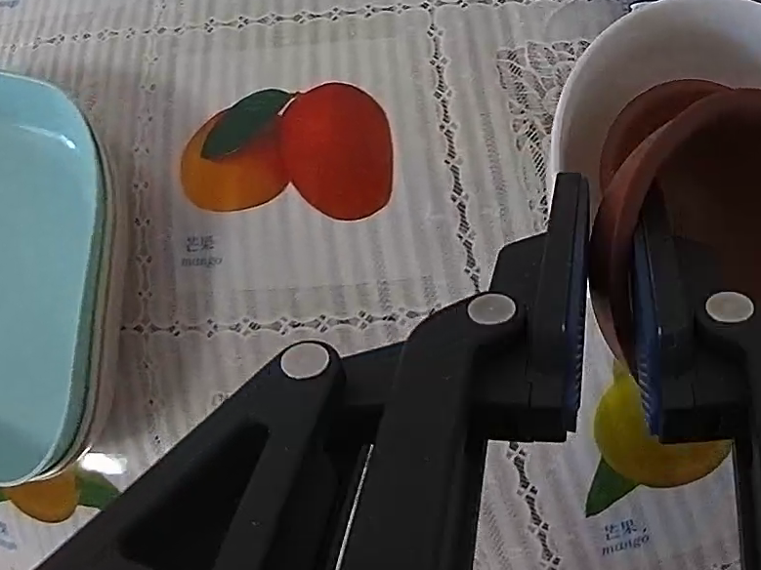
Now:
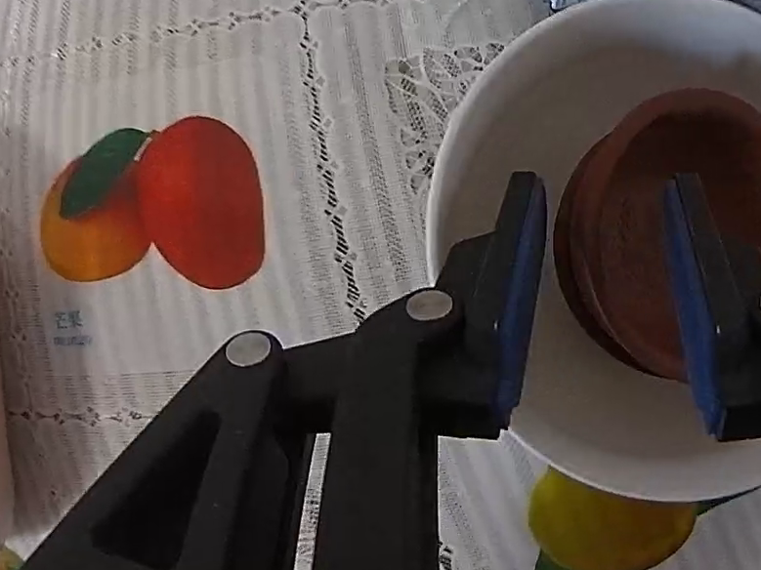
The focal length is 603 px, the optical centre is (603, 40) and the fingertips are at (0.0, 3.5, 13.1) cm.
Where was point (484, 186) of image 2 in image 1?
[577, 149]
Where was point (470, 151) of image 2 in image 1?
[565, 121]
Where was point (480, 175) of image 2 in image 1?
[574, 139]
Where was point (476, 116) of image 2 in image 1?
[569, 95]
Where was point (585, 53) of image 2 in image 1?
[664, 37]
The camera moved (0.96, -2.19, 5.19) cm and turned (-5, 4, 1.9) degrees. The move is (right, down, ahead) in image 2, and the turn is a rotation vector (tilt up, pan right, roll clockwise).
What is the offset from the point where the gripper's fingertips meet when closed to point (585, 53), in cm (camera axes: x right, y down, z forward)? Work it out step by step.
In image 1: (664, 37)
Lens distortion: small
With the camera's turn undone = (664, 37) rotated by (5, -4, -1.9) degrees = (621, -17)
Shift in y = -17 - 53 = -70 px
Pixels from centre = -17 - 40 = -57 px
Depth = (focal length * move down - pixels from centre * move ahead) / shift = (603 * (-2.19) - (-57) * 5.19) / (-70) = (-1320.57 - (-295.83)) / (-70) = -1024.74 / (-70) = 14.6 cm
Right of the camera = (x - centre x) * depth / focal length = (585 - 603) * 14.6 / 603 = -0.4 cm
Down from the camera = (y - centre y) * depth / focal length = (53 - 40) * 14.6 / 603 = 0.3 cm
From the fingertips = (right, down, depth) - fingertips = (-0.4, 0.3, 14.6) - (0.0, 3.5, 13.1) = (-0.4, -3.2, 1.5) cm
Between the fingers? no
